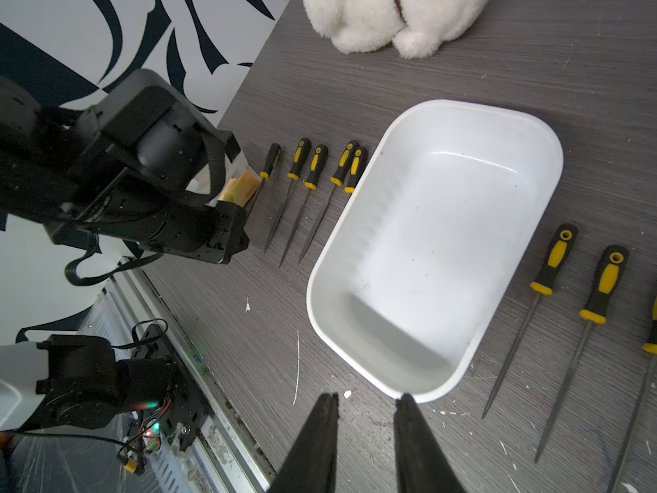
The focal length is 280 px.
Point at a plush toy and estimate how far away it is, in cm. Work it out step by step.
Location: (391, 21)
Endpoints: (314, 29), (467, 29)
Size in the image = 467 - 314 = 153 px
True size ≈ 20.6 cm
Distance from the camera = focal length * true size / size in the image = 280 * 20.6 / 153 = 37.7 cm
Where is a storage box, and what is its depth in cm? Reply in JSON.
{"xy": [438, 239], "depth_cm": 29.5}
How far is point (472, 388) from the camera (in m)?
0.250
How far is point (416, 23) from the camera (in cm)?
33.5
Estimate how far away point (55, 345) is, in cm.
30.3
